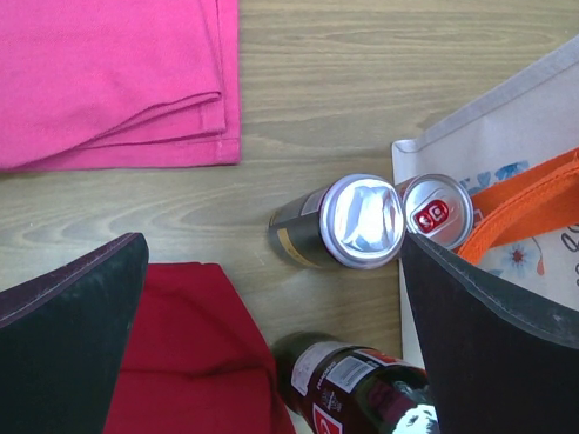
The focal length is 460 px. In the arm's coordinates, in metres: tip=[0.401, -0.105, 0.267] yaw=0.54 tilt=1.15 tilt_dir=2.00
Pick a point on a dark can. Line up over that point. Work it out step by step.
Dark can: pixel (348, 224)
Spot straight below the gripper: (216, 280)
Offset right in the picture ~ 0.063 m
Offset up in the picture ~ 0.025 m
Picture right, in the arm's axes = (cos(yaw), sin(yaw)) = (cos(0.54), sin(0.54)) = (0.858, 0.514)
Picture up, in the arm's axes = (-sin(yaw), cos(yaw)) = (-0.514, 0.858)
Move = offset right * picture right + offset up * picture up = 0.063 * (0.858, 0.514) + 0.025 * (-0.514, 0.858) = (0.041, 0.054) m
Target = tip + move = (0.401, -0.105) + (0.041, 0.054) = (0.442, -0.051) m
Length of the move = sqrt(0.041**2 + 0.054**2) = 0.068 m
Already lined up (within 0.02 m)? 0.068 >= 0.02, so no
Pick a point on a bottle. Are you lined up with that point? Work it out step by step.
Bottle: pixel (365, 404)
Spot straight below the gripper: (216, 280)
Offset right in the picture ~ 0.060 m
Offset up in the picture ~ -0.064 m
Picture right, in the arm's axes = (cos(yaw), sin(yaw)) = (cos(0.54), sin(0.54)) = (0.858, 0.514)
Picture up, in the arm's axes = (-sin(yaw), cos(yaw)) = (-0.514, 0.858)
Move = offset right * picture right + offset up * picture up = 0.060 * (0.858, 0.514) + (-0.064) * (-0.514, 0.858) = (0.084, -0.024) m
Target = tip + move = (0.401, -0.105) + (0.084, -0.024) = (0.485, -0.129) m
Length of the move = sqrt(0.084**2 + (-0.024)**2) = 0.087 m
Lined up (within 0.02 m)? 0.087 >= 0.02, so no
